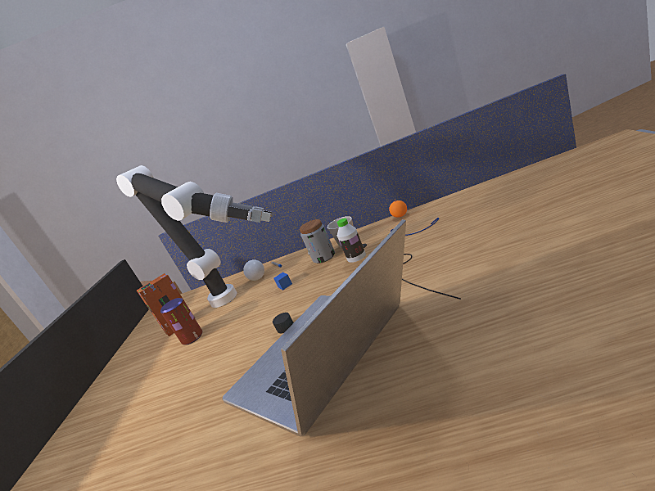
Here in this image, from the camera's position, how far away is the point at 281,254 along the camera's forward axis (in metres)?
1.79

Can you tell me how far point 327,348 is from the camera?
62.4cm

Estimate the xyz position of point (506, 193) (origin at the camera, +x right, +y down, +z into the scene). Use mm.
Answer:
(538, -156, 1180)

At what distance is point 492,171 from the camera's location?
163.9 centimetres

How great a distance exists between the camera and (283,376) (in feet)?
2.61

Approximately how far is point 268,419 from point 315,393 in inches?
5.18

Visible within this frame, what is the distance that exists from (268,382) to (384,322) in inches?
10.53

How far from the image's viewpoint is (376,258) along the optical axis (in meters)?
0.68

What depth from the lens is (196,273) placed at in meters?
1.21

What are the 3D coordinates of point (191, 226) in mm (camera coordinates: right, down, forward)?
(-602, -85, 1732)

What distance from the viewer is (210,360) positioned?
0.98m

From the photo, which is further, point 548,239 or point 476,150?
point 476,150

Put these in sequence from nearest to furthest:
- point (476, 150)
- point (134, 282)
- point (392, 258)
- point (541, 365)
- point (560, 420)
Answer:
point (560, 420)
point (541, 365)
point (392, 258)
point (134, 282)
point (476, 150)

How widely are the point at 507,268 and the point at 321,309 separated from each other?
1.599 feet

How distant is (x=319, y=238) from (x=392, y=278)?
46.3 centimetres

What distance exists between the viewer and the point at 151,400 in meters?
0.93

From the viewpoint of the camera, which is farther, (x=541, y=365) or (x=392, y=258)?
(x=392, y=258)
